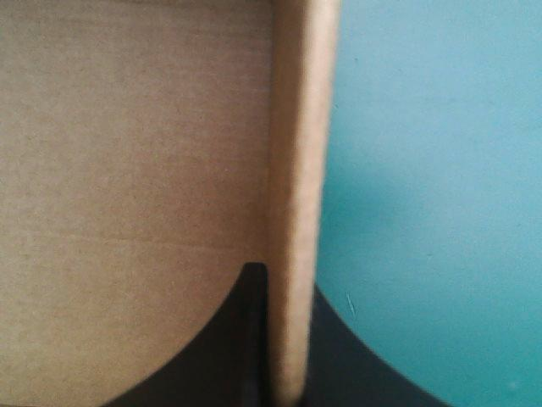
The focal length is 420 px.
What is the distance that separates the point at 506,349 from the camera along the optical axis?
0.165 metres

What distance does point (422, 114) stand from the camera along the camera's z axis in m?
0.147

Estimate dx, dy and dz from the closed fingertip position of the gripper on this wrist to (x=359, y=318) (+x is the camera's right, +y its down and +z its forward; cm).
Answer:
(3.4, 2.1, 4.3)

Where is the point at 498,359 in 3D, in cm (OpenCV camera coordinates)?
(9.0, 6.9, 16.6)

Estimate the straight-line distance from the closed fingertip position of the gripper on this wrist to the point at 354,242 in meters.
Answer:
0.049

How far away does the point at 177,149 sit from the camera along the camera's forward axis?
0.140 metres

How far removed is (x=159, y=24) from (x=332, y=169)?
0.076 meters

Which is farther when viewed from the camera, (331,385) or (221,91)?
(221,91)

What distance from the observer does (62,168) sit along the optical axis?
0.144 metres

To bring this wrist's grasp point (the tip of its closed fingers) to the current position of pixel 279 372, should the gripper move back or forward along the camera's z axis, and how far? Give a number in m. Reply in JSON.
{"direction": "back", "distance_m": 0.046}

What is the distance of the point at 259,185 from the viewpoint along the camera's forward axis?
14.2 cm

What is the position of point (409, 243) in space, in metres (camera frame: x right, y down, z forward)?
(0.052, 0.023, 0.158)

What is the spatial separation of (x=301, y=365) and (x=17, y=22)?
139 millimetres

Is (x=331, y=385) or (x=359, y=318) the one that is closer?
(x=331, y=385)

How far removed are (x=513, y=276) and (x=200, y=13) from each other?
14.6 centimetres

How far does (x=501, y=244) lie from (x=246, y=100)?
0.107 meters

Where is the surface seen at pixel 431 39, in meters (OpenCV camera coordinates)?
(0.054, -0.048, 0.141)

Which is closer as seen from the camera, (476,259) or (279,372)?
(279,372)

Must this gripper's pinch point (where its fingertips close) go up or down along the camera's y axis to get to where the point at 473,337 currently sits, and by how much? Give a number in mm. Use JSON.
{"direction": "down", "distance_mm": 28}

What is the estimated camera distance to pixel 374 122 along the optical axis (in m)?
0.149

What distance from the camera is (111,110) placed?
13.9 centimetres

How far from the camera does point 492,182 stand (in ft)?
0.496

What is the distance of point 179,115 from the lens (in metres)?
0.138

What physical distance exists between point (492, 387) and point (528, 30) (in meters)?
0.136
